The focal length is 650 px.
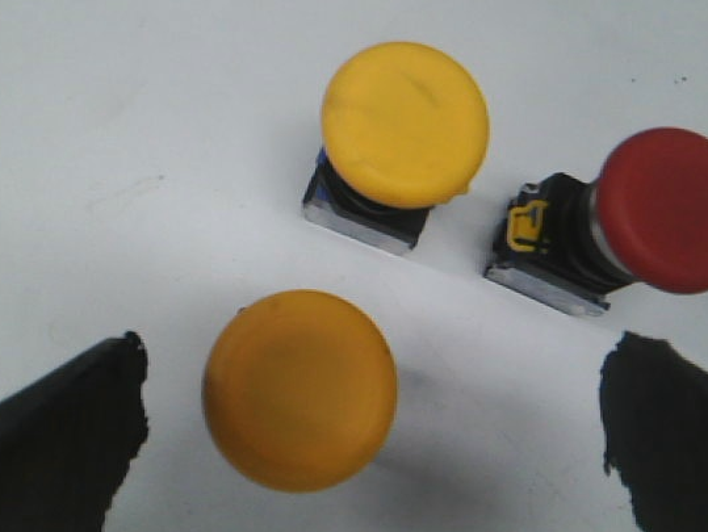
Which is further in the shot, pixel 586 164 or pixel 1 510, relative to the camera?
pixel 586 164

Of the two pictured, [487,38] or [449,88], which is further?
[487,38]

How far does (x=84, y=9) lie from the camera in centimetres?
21.4

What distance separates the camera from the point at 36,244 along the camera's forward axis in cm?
20.0

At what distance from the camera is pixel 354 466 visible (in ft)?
0.42

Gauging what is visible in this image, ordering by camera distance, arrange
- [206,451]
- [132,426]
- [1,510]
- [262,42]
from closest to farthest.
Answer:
[1,510]
[132,426]
[206,451]
[262,42]

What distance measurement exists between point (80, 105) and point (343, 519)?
0.497 feet

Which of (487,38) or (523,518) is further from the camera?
(487,38)

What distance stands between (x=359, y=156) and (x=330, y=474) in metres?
0.06

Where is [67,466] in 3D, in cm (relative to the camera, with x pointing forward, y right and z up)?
(8.3, -3.5, -2.5)

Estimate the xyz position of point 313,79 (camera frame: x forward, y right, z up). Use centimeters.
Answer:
(22.0, -1.4, 6.4)

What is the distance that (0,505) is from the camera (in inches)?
2.71

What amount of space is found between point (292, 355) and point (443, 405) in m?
0.09

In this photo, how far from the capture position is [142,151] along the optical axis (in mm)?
208

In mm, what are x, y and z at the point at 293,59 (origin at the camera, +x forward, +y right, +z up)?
(220, -21, 71)

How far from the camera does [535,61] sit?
230mm

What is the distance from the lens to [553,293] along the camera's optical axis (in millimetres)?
199

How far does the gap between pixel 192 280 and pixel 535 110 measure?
13.1 cm

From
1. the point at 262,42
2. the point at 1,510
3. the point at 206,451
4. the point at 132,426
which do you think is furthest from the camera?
the point at 262,42

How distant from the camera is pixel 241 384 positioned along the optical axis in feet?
0.41

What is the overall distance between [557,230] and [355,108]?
7.2 cm

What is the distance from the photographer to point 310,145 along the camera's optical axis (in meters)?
0.22

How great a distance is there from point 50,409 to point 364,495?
0.13 metres
